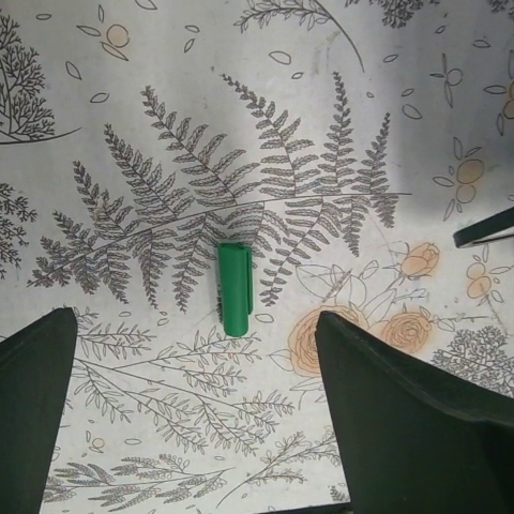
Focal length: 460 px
Camera distance of the untouched green cap at <235, 290>, in m?
Answer:
0.191
Before I do anything, I need to know how wide the untouched green cap at <235, 290> is. Answer in m.
Answer:
0.016
